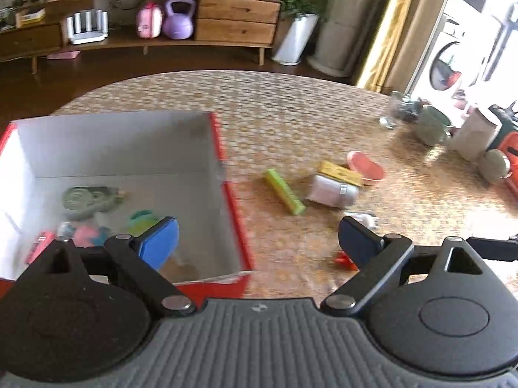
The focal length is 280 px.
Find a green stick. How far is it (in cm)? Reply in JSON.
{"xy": [285, 190], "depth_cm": 39.5}
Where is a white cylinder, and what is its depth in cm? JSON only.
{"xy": [331, 191], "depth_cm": 38.0}
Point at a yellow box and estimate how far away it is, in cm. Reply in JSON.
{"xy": [340, 173], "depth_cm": 42.0}
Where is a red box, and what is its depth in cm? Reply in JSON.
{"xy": [232, 203], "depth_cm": 24.4}
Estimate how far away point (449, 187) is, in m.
0.503
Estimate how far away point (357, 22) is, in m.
1.673
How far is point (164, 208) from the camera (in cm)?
34.5
